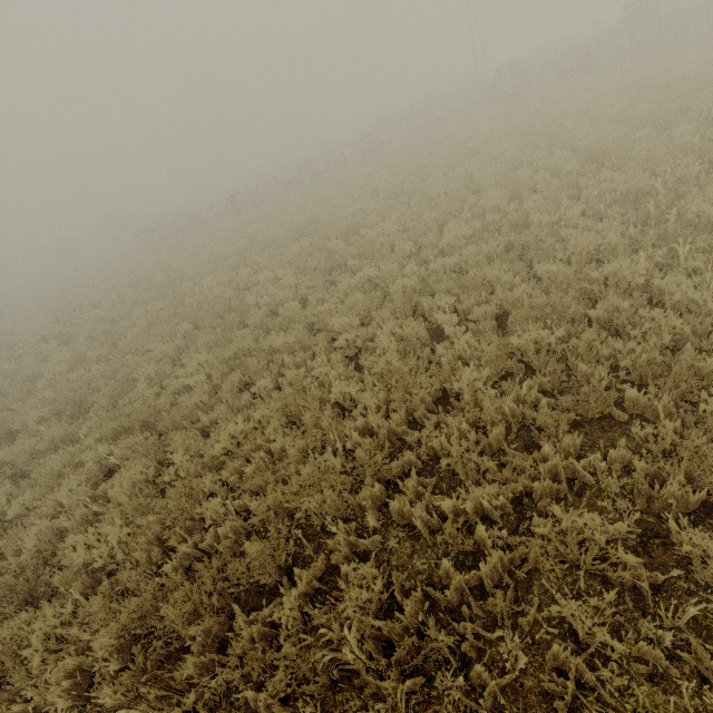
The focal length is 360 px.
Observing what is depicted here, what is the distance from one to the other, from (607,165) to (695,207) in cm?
389

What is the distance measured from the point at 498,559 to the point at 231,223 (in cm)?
2419

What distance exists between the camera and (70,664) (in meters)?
3.64

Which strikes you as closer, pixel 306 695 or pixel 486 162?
pixel 306 695

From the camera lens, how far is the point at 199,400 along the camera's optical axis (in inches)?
281

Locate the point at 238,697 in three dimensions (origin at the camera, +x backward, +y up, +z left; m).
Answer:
(-3.18, -3.04, 1.05)

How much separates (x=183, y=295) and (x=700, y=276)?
519 inches

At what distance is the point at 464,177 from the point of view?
1140 cm

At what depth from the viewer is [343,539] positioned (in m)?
3.64

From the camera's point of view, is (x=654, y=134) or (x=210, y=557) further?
(x=654, y=134)

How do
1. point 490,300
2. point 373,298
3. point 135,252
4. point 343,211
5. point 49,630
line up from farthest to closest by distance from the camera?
point 135,252 → point 343,211 → point 373,298 → point 490,300 → point 49,630

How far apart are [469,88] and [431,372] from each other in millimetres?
30046

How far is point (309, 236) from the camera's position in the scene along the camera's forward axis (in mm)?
13578

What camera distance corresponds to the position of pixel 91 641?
12.8 feet

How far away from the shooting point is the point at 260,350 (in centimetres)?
777

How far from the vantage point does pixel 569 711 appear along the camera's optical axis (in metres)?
2.44

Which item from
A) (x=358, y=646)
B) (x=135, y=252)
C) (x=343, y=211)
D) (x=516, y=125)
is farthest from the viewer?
(x=135, y=252)

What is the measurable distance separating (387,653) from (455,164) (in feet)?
50.5

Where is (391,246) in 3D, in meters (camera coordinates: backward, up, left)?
(-10.08, 3.10, -0.99)

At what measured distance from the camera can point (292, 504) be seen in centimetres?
427

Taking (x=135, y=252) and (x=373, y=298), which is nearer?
(x=373, y=298)

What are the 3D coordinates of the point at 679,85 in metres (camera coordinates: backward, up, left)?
(-11.43, 8.70, -10.34)
